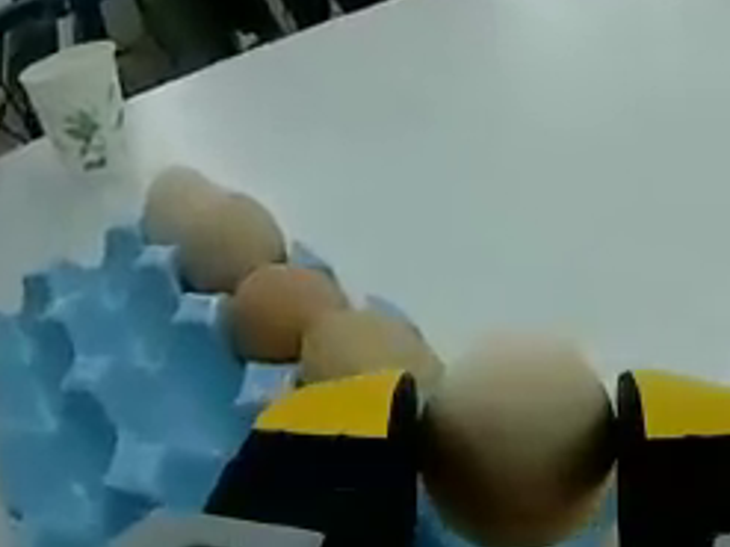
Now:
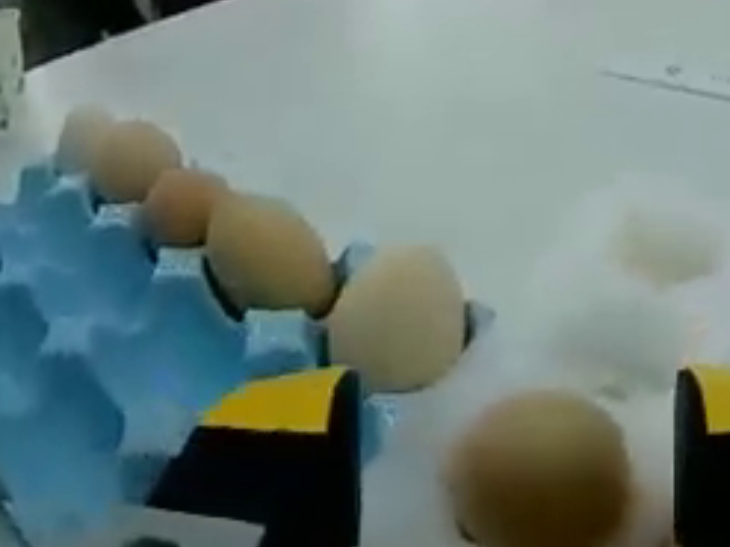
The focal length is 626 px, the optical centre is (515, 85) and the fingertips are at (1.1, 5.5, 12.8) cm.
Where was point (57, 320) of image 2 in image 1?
[127, 440]
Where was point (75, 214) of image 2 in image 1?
[160, 295]
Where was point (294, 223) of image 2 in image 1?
[397, 323]
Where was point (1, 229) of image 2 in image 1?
[82, 302]
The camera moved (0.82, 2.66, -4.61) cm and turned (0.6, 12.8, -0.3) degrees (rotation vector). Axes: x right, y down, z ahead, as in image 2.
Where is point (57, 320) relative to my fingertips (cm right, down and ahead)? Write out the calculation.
In image 1: (127, 440)
Lens distortion: too large to triangulate
Depth by eye ~ 14.4 cm
Right of the camera ~ -14.1 cm
Down from the camera ~ 7.2 cm
From the fingertips = (right, down, depth) - fingertips = (-14.1, 7.2, 14.4) - (1.1, 5.5, 12.8) = (-15.2, 1.7, 1.6) cm
Between the fingers? no
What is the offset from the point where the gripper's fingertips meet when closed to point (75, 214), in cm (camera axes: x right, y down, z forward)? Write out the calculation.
In image 1: (160, 295)
Lens distortion: too large to triangulate
Depth by eye ~ 21.4 cm
Right of the camera ~ -18.8 cm
Down from the camera ~ 5.5 cm
From the fingertips = (right, down, depth) - fingertips = (-18.8, 5.5, 21.4) - (1.1, 5.5, 12.8) = (-19.9, 0.0, 8.6) cm
Between the fingers? no
